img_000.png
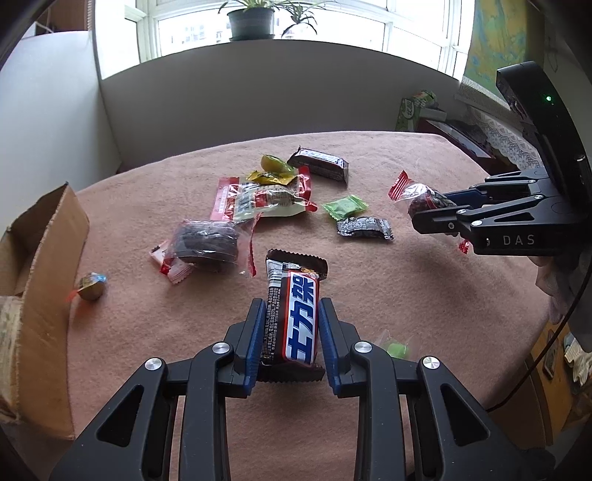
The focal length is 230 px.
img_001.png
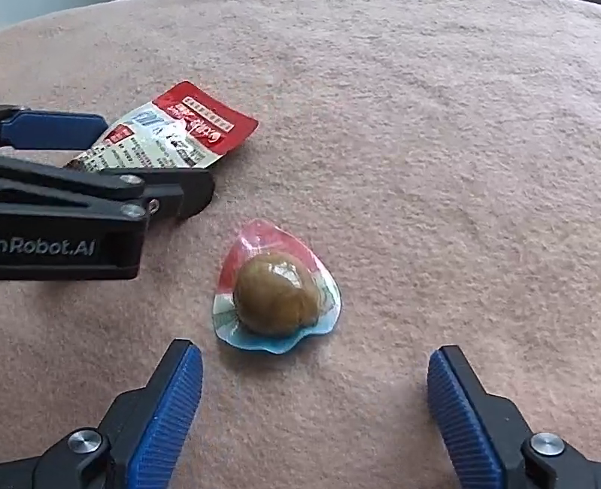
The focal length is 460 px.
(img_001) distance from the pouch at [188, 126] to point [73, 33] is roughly 224 mm
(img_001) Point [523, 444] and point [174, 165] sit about 154 mm from each other.
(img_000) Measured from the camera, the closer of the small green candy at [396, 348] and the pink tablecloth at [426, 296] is the small green candy.
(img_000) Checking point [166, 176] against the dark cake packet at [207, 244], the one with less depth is the dark cake packet at [207, 244].
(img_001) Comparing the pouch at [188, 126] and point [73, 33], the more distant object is point [73, 33].
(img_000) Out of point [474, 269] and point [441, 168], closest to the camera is point [474, 269].
